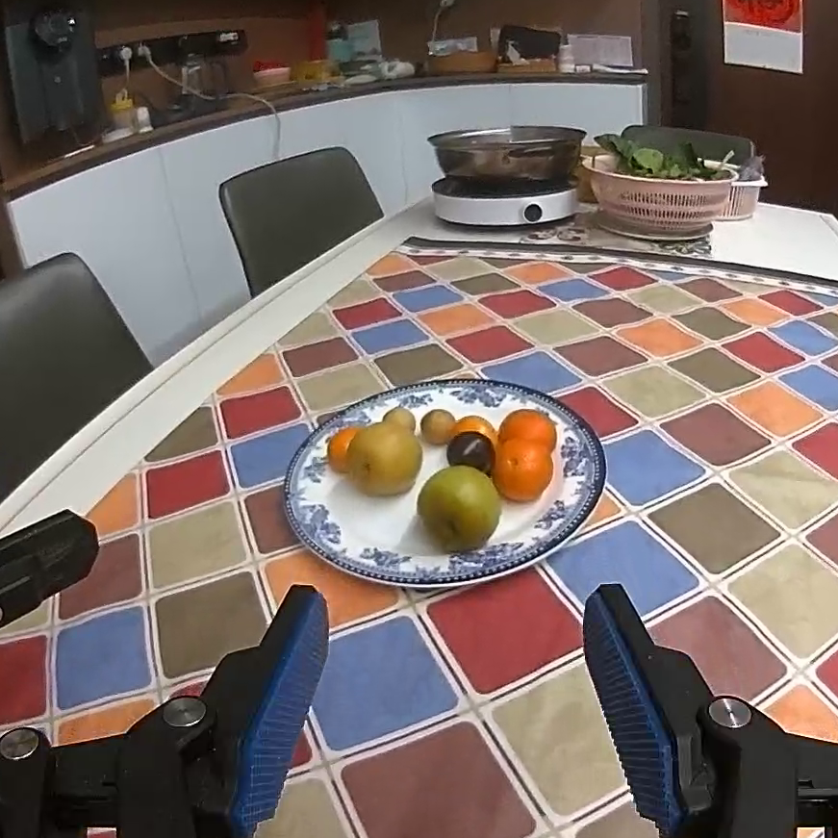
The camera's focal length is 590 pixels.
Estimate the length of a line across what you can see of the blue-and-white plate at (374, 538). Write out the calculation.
Physical span ≈ 21.7 cm
Edges: (285, 482), (604, 482)
Apparent span = 604 - 285 = 319 px
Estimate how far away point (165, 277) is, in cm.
116.0
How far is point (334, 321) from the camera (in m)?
0.659
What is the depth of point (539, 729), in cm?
25.5
